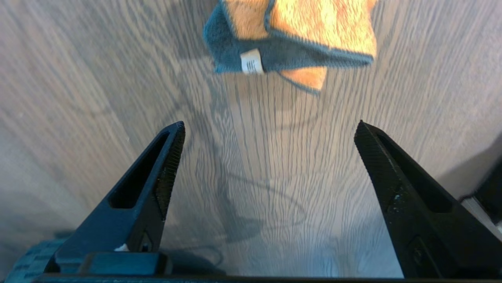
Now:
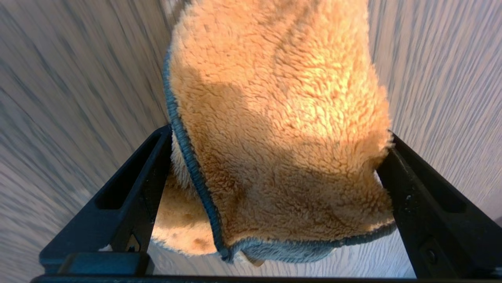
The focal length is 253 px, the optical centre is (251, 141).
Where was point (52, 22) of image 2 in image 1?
out of view
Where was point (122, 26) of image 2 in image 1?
out of view
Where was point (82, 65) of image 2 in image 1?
out of view
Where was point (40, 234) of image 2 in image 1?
[168, 61]
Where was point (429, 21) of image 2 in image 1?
out of view
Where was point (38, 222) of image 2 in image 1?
[171, 50]
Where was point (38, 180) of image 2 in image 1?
[184, 14]
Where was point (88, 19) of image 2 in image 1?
out of view
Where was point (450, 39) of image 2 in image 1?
out of view
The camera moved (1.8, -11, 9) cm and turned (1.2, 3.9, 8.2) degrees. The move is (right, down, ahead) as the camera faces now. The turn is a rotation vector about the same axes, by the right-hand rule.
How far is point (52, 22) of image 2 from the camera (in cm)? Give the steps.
Same point in image 1: out of view, so can't triangulate
Estimated depth ≈ 8.1 cm
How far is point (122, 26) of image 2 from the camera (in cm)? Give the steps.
Same point in image 1: out of view, so can't triangulate
Estimated depth ≈ 8.6 cm
